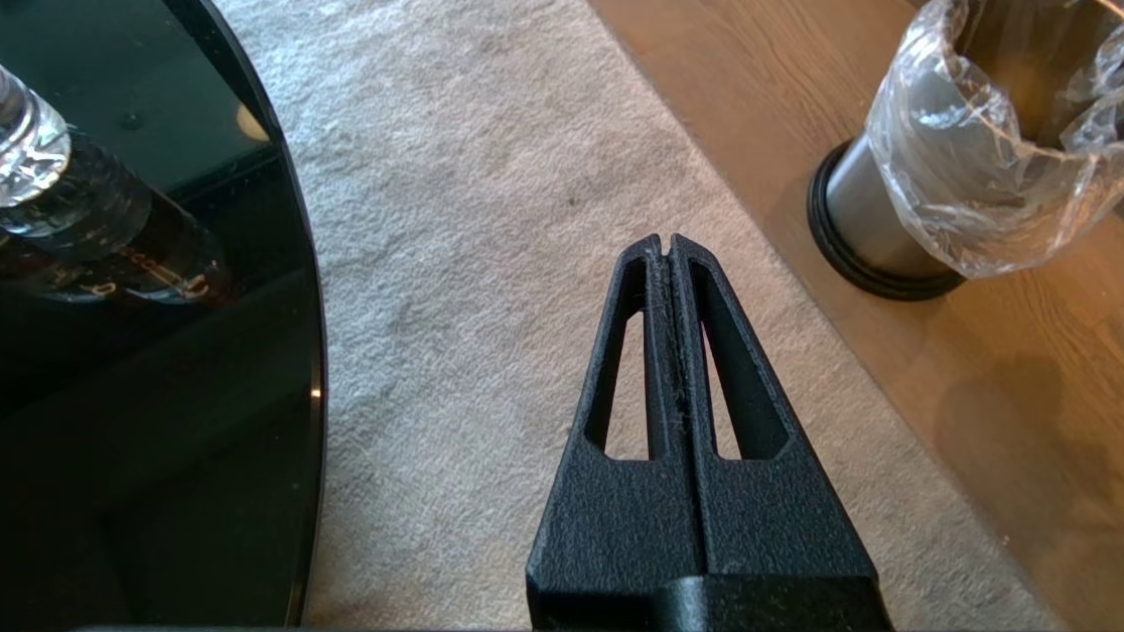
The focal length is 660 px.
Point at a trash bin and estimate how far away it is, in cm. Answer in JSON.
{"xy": [991, 163], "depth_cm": 53.8}
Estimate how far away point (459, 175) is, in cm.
84.3
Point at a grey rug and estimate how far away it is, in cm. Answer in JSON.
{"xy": [499, 155], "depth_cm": 85.7}
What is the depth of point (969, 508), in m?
0.730
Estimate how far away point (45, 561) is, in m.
0.274
